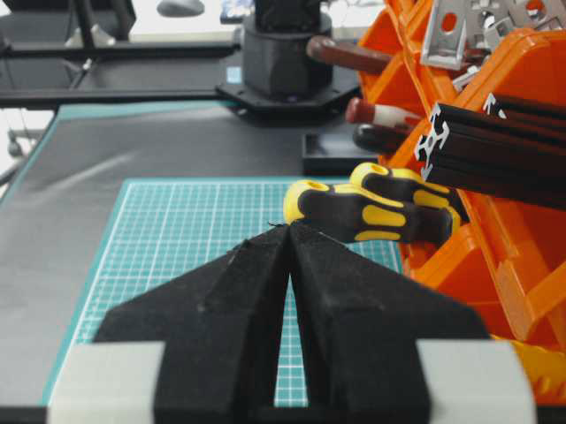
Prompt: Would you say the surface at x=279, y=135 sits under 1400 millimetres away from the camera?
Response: yes

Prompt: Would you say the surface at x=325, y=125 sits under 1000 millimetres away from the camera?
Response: yes

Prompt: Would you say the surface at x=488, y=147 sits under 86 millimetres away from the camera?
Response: no

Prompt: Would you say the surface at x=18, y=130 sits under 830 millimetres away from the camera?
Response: no

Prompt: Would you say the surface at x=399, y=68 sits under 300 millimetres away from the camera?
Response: no

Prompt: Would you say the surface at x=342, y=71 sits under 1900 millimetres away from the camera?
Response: yes

